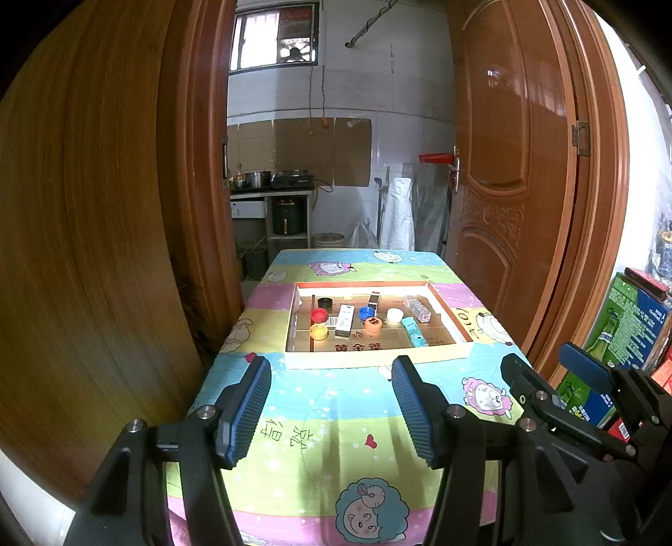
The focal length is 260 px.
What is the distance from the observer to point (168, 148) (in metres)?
0.264

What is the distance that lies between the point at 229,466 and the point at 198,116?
418 millimetres

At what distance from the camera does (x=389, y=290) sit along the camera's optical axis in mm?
565

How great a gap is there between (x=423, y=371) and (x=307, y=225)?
1.716 metres

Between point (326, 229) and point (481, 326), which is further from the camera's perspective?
point (326, 229)

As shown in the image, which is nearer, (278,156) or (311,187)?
(311,187)

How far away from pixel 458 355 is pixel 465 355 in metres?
0.015

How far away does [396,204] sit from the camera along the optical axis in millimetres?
1621

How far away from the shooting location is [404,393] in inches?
3.97

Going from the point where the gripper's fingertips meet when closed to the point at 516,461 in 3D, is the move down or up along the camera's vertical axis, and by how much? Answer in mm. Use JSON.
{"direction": "down", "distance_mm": 17}

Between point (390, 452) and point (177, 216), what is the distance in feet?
1.371

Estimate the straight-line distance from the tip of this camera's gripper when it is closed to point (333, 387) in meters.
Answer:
0.228

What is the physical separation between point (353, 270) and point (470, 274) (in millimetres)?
701

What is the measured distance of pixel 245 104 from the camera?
6.025 feet

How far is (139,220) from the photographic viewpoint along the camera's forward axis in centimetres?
20.6

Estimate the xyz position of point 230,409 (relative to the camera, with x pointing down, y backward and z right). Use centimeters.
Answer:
(4.1, -7.9, -3.6)

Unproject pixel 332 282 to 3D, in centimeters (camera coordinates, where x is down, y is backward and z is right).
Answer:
(-2.3, -55.4, -0.2)

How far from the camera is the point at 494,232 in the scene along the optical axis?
84.6cm

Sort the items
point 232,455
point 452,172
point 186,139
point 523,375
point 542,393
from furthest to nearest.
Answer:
point 452,172
point 186,139
point 523,375
point 542,393
point 232,455

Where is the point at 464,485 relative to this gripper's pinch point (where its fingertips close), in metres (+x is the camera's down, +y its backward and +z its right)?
(0.014, 0.085, 0.034)

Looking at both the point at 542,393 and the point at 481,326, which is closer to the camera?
the point at 542,393

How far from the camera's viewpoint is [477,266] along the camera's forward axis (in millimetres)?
1008

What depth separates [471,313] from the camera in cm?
50.3

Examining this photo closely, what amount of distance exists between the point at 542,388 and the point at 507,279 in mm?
859

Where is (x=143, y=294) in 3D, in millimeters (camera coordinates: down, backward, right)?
(1, -222, -202)

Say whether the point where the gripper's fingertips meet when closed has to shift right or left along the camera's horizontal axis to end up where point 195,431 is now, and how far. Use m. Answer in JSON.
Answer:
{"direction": "left", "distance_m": 0.044}

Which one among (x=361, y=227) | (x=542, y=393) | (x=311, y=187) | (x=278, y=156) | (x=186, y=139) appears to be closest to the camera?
(x=542, y=393)
